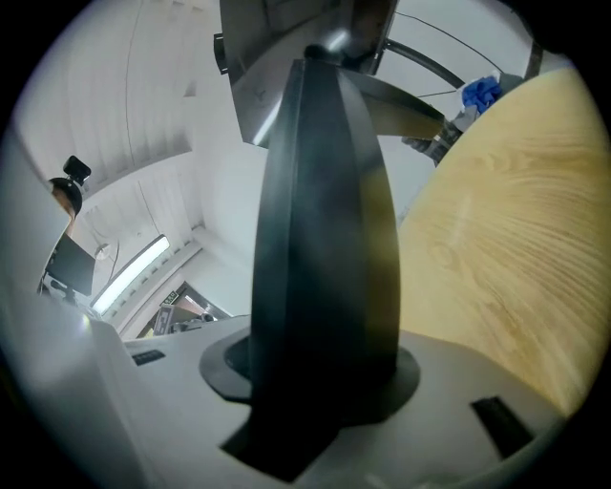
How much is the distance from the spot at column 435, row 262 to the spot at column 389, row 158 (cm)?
Around 87.3 centimetres, point to point.

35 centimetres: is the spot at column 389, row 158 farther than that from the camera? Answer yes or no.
Yes.

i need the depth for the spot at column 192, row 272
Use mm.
It's about 1949 millimetres away.

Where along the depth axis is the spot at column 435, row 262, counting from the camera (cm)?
That's 18.2 centimetres.

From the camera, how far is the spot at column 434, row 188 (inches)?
Around 9.9 inches.

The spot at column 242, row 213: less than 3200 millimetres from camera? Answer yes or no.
Yes.

